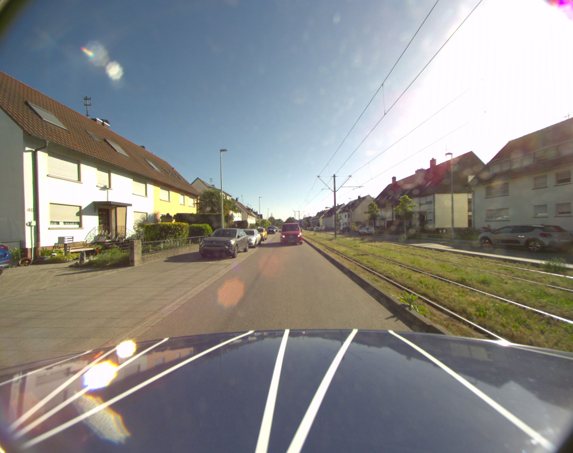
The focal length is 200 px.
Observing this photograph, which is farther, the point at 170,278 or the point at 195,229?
the point at 195,229

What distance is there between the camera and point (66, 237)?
11.1m

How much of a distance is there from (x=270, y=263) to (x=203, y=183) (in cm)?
3400

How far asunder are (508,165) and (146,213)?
3581cm

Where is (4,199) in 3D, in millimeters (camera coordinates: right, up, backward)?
(-13085, 1346, -9295)

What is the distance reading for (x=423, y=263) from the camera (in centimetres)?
869

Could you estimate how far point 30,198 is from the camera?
9548mm

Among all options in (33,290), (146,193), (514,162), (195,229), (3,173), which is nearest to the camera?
(33,290)

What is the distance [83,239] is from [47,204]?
8.43 feet

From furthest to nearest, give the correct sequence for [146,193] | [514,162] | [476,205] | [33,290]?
[476,205], [514,162], [146,193], [33,290]

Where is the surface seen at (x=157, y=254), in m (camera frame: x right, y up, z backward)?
(-6.89, -1.34, -10.62)

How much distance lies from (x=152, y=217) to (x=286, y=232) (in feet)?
39.9

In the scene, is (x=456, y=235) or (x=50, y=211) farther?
(x=456, y=235)

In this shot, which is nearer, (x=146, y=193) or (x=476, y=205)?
(x=146, y=193)

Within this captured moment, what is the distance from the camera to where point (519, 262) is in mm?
8593

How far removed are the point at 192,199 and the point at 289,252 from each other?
1859cm

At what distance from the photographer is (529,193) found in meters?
19.0

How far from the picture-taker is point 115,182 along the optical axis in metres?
14.3

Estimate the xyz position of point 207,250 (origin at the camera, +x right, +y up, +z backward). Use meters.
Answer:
(-3.79, -1.03, -9.54)

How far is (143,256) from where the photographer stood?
8.97 metres

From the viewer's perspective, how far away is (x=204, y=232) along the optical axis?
640 inches

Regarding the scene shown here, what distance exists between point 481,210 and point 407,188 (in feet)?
61.0

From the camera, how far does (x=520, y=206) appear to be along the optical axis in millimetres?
19713
